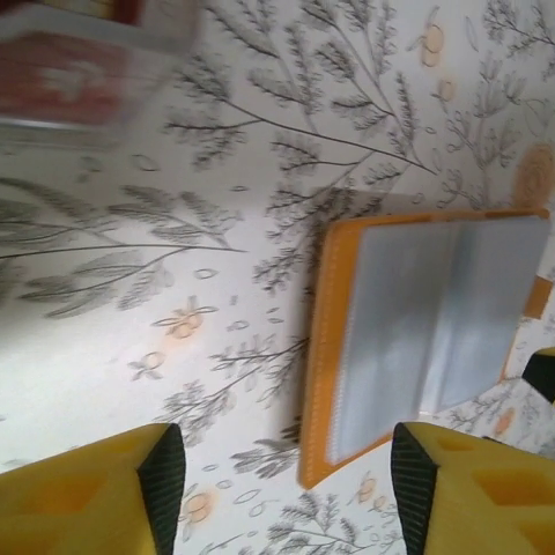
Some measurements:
**Move the end effector until it points at the credit cards near (21, 69) — how far in each direction, sideways and vertical? I need it in cm.**
left: 4.8 / up: 7.1

**How far does the hand have to reach forward to get level with the credit cards near (21, 69)? I need it in cm. Just the number.**
1.8

